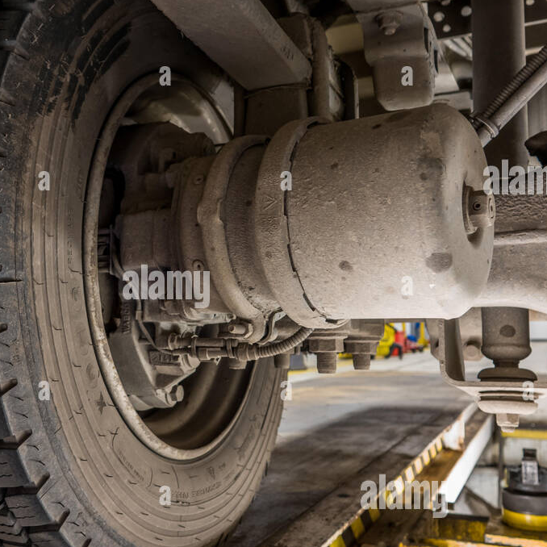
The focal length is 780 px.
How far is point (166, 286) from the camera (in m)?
0.806
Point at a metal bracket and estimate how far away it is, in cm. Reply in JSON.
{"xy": [504, 390], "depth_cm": 105.0}
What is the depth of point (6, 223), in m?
0.674
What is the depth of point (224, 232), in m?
0.756
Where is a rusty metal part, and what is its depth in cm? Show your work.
Location: (335, 221)
Edges: (121, 240), (486, 208)
Span in pixels = √((486 − 121)² + (240 − 208)²) = 366 px
Actual span ≈ 33.4 cm
Depth = focal length × actual span / span in pixels = 780 × 33.4 / 366 = 71.2 cm
